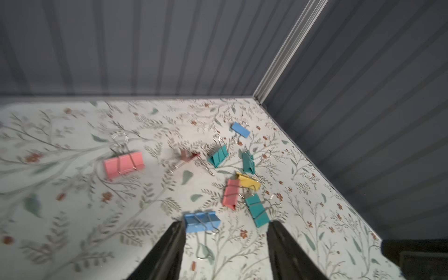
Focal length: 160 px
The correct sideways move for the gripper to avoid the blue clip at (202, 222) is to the right.
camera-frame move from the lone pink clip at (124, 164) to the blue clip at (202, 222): 12.2 cm to the right, 7.7 cm down and 1.0 cm back
